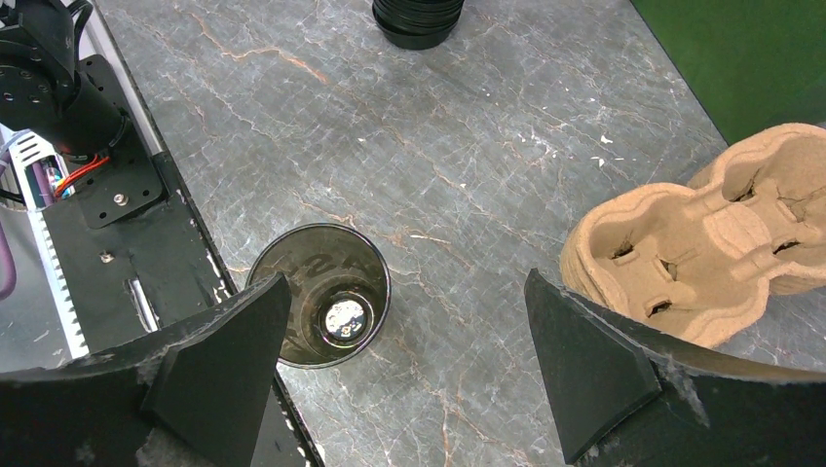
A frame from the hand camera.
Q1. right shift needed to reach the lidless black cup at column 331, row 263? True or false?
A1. False

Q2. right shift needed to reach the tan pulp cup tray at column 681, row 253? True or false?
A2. True

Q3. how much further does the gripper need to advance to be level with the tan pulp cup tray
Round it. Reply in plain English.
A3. Measured along the approach axis, the fingertips are short of the tan pulp cup tray by 9 cm.

